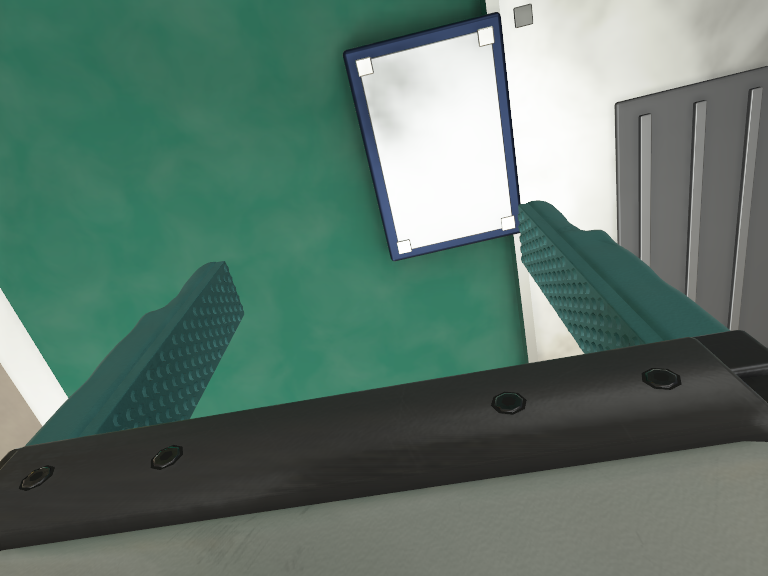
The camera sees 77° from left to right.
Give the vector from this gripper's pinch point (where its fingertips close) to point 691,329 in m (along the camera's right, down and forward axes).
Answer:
(0.061, 0.018, -0.095)

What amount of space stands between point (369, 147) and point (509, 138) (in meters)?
0.095

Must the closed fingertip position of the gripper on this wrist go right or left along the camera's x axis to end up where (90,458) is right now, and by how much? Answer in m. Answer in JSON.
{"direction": "left", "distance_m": 0.042}

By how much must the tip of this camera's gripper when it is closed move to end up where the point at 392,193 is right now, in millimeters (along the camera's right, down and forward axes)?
(10, -56, 154)

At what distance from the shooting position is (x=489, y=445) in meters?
0.062

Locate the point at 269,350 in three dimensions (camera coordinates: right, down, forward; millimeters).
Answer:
(-98, 53, 415)

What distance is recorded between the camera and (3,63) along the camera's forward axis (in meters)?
0.314

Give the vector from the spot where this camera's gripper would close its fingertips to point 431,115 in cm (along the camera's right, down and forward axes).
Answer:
(3.5, -10.3, 13.3)

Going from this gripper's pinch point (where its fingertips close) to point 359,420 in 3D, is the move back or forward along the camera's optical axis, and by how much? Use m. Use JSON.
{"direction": "back", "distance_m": 0.115}

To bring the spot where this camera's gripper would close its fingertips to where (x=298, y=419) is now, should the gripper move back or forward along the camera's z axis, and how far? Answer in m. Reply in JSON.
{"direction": "back", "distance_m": 0.112}

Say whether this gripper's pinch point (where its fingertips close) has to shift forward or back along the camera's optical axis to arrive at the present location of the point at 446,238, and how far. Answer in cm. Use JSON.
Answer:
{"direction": "forward", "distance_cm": 17.0}

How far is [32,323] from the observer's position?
15.51 inches

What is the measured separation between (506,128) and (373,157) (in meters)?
0.091

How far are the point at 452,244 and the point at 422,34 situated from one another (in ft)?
0.462

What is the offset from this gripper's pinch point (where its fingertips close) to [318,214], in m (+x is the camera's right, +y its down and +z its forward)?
(-0.046, -0.045, 0.181)

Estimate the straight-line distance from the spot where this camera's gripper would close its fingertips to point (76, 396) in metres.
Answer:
0.105

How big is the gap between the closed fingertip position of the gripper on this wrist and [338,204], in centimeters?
18.8

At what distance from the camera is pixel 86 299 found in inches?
15.24

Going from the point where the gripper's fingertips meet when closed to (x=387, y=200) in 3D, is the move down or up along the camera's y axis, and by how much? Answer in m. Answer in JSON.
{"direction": "up", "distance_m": 0.052}

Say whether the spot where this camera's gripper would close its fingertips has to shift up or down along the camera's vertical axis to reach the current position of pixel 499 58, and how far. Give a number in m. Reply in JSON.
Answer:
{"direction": "up", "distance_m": 0.135}
